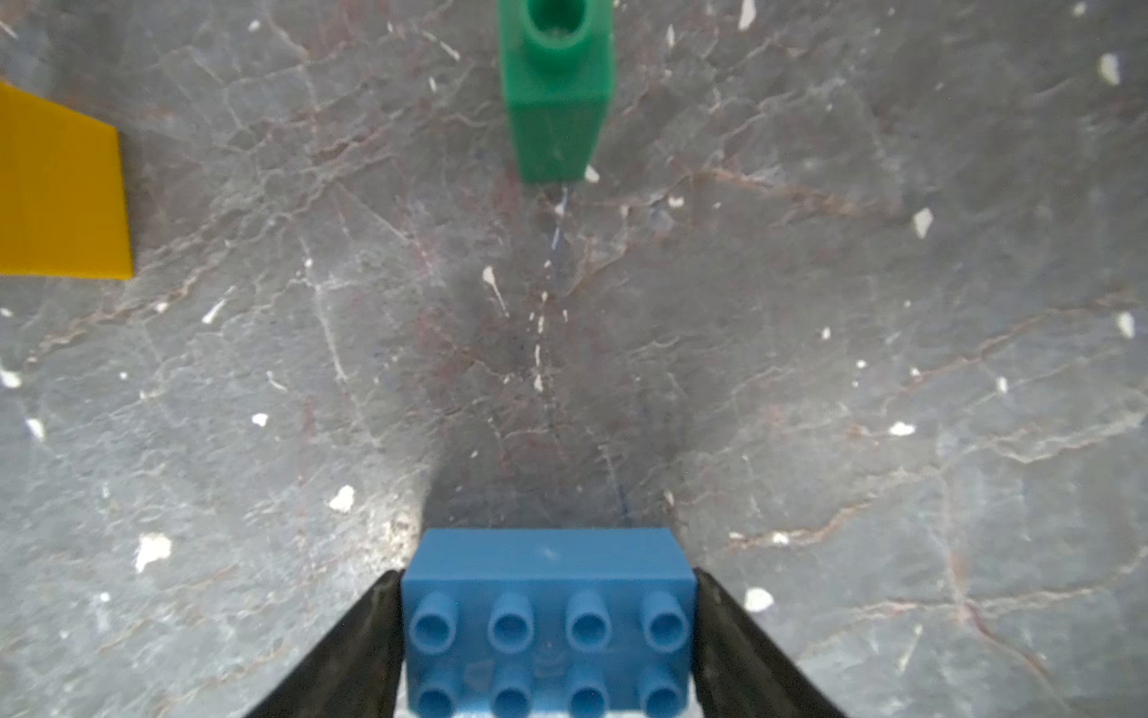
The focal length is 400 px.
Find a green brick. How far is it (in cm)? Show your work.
Location: (560, 94)
Opposite edges: (501, 92), (613, 88)
Apparent span = sqrt((613 - 501)**2 + (92 - 88)**2) = 112 px
True span ~ 1.5 cm
Distance from the camera = focal length * true span / apparent span = 400 * 1.5 / 112 = 5.4 cm
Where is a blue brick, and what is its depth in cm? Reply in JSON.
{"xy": [548, 623], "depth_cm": 8.4}
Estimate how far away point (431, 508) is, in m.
0.103
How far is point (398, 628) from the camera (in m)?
0.085
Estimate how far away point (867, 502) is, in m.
0.105
